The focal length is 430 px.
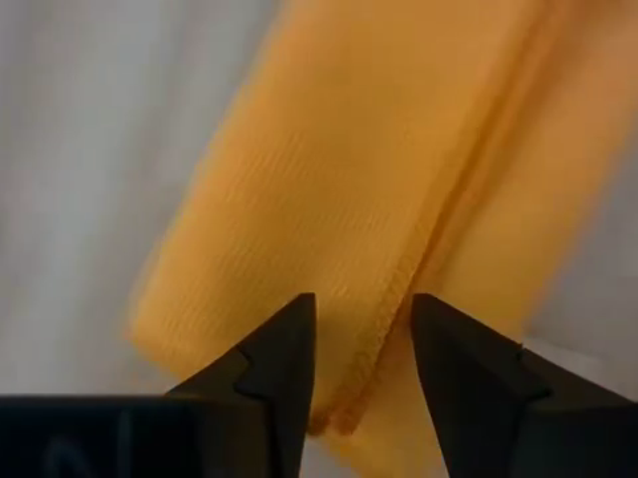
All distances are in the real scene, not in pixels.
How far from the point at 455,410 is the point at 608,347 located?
0.239 feet

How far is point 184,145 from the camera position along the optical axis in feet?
0.53

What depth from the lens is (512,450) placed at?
0.195 feet

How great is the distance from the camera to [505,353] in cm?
7.1

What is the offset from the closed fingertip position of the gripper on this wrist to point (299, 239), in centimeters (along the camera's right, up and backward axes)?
(-2.0, 2.0, -2.2)

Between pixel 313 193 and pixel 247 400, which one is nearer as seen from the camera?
pixel 247 400

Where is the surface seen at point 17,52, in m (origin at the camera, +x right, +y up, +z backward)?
(-0.127, 0.079, -0.185)

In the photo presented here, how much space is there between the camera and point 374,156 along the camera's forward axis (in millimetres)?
131

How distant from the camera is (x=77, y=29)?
0.588ft

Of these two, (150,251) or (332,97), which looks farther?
(150,251)

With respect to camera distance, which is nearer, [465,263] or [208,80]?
[465,263]

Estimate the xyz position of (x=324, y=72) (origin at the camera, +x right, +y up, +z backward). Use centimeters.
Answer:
(0.2, 5.2, -13.5)

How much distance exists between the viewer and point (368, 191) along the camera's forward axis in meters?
0.13

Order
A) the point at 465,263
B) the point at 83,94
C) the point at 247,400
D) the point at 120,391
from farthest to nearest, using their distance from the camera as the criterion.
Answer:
the point at 83,94 > the point at 120,391 > the point at 465,263 > the point at 247,400

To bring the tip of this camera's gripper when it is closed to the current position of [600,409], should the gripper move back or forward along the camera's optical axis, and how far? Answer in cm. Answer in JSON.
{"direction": "back", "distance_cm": 6.6}

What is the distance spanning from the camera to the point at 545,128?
126mm

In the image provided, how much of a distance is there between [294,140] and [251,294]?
0.05 metres

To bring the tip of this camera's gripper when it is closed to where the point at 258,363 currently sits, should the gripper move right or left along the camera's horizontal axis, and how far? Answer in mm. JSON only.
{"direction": "left", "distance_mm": 23}

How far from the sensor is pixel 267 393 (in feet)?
0.20

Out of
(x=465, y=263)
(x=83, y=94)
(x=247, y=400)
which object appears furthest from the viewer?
(x=83, y=94)

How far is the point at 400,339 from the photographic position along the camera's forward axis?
4.86 inches

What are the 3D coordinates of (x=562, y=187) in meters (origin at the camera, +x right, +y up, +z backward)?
(0.072, 0.015, -0.124)

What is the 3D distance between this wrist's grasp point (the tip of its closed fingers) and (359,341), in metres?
0.02

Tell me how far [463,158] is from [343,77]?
45 millimetres

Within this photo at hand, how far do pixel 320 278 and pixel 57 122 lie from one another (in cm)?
12.9

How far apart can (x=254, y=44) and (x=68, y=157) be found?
0.09 metres

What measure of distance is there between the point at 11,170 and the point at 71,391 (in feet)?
0.30
